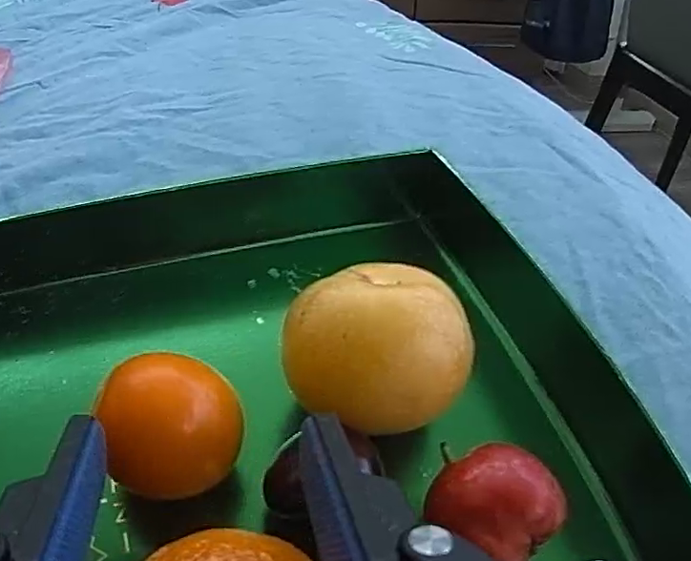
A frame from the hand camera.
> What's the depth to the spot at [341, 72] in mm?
Depth: 368 millimeters.
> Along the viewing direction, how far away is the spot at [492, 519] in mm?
About 124 millimeters.
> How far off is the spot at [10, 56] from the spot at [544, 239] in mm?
386 millimeters or so.
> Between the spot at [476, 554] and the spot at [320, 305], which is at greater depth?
I'd go with the spot at [320, 305].
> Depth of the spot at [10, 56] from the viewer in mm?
367 millimeters or so.
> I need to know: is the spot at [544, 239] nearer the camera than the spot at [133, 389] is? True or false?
False
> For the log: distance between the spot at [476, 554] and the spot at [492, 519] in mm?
51 millimeters or so.
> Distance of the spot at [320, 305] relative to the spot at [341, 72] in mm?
262 millimeters or so.
